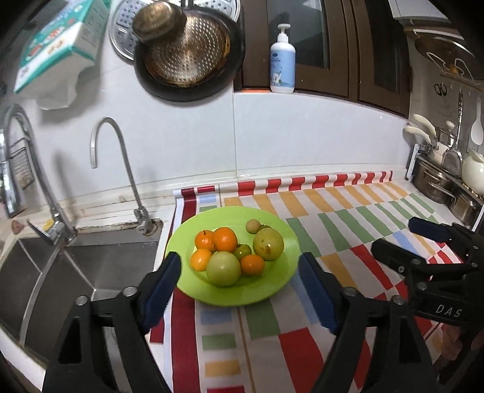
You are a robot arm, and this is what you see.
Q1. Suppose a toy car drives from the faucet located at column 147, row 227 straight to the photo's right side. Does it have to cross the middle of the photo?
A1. yes

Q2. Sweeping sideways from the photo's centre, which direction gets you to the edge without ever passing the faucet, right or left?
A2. right

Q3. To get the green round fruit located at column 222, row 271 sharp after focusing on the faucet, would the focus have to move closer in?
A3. yes

